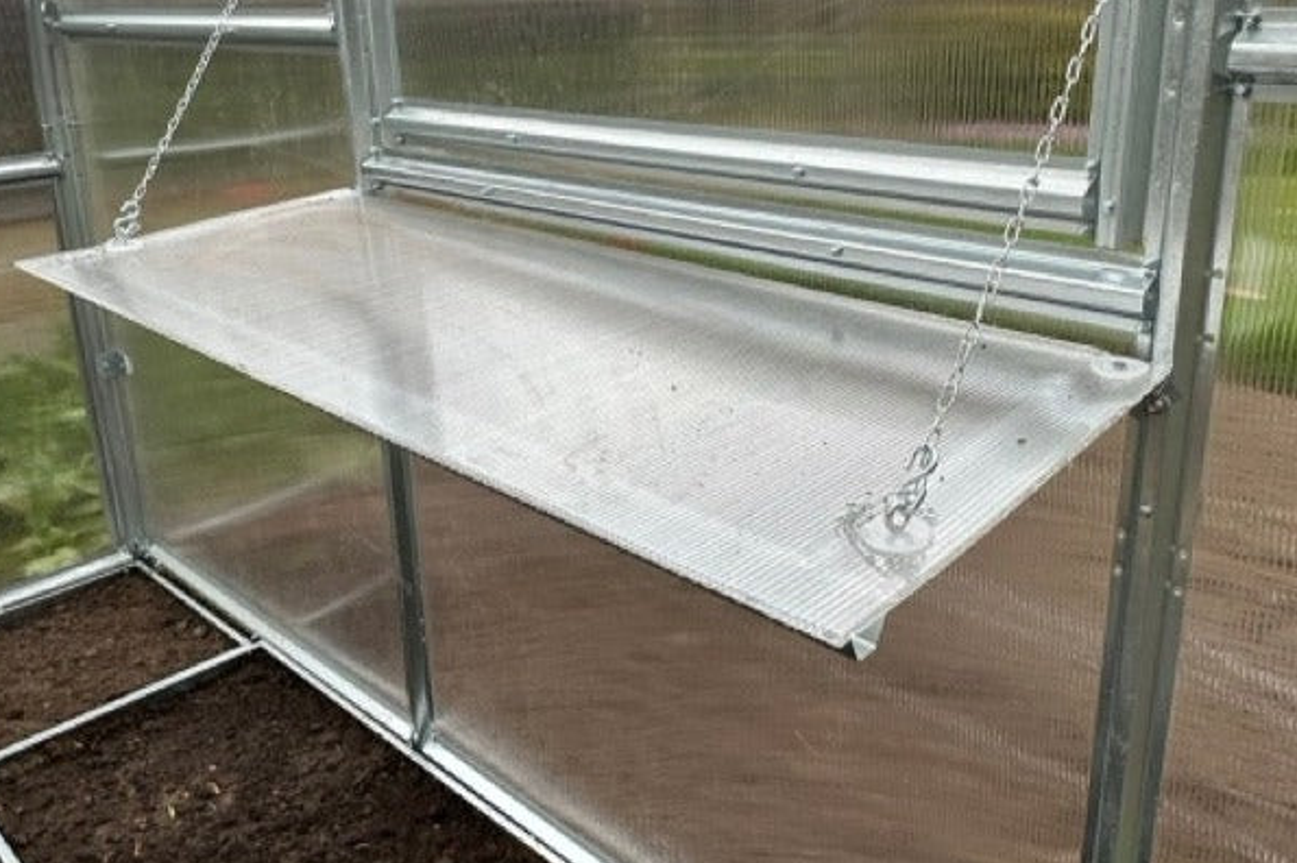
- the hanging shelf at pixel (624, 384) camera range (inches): 42
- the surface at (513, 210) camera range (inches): 56
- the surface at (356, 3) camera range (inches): 59
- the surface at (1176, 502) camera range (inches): 38
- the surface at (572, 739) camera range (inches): 61
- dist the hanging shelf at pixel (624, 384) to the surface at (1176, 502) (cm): 39
